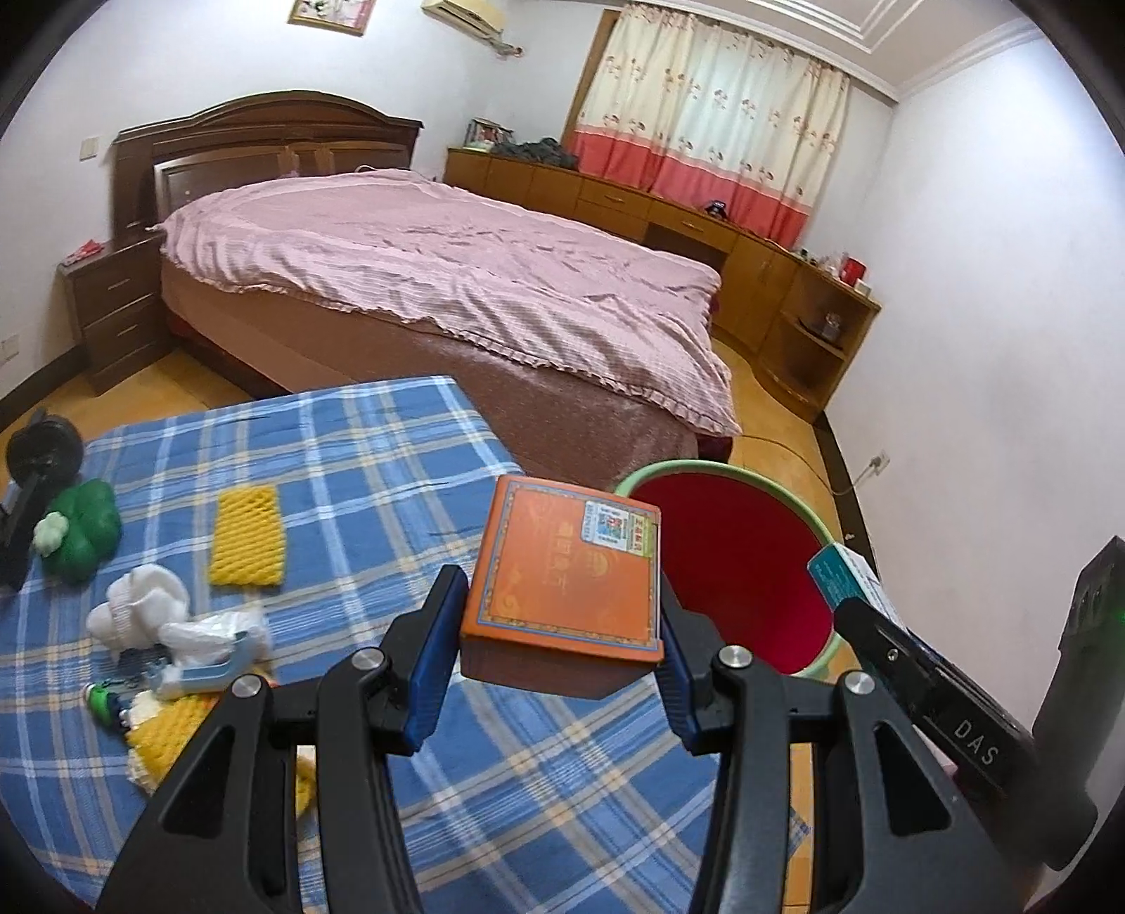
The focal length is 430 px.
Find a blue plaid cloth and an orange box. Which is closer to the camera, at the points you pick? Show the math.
Blue plaid cloth: pixel (533, 801), depth: about 18.1 cm
Orange box: pixel (564, 595), depth: about 9.1 cm
Compare the depths: 9.1 < 18.1
Closer: orange box
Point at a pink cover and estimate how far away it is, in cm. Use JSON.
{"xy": [646, 306], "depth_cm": 98.4}
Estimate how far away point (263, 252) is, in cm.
90.7
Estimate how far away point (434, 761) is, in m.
0.18
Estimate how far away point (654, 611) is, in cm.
9.2
